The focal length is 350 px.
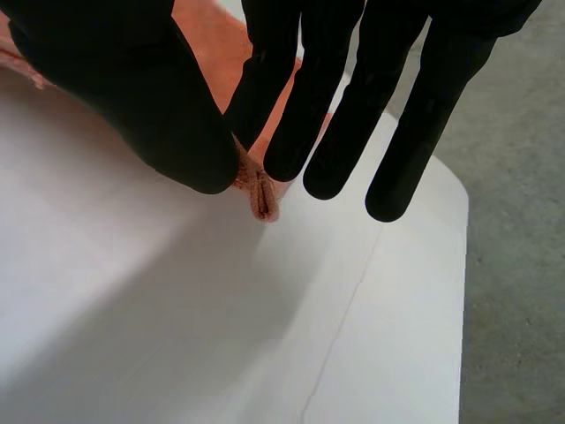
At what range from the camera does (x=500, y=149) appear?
22.65 inches

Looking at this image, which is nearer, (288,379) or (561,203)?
(288,379)

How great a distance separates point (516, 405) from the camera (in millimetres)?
847

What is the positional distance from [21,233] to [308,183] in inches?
6.41

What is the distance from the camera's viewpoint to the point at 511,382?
2.678 ft

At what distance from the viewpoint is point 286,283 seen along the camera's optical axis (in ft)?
0.872

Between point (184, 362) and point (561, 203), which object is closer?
point (184, 362)

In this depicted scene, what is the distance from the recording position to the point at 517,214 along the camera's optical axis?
24.17 inches

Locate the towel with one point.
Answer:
(258, 189)

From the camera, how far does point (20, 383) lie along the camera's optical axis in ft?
0.503

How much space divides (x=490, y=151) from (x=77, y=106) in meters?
0.605

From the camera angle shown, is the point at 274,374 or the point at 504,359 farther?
the point at 504,359

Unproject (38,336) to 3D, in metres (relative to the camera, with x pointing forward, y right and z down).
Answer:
(0.166, -0.116, 0.061)

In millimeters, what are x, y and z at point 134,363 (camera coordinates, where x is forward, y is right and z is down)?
(181, -76, 81)

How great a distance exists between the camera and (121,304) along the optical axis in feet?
0.636

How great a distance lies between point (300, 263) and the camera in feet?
0.937

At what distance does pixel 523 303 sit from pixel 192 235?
0.736 m

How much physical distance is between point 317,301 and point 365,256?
0.087 metres
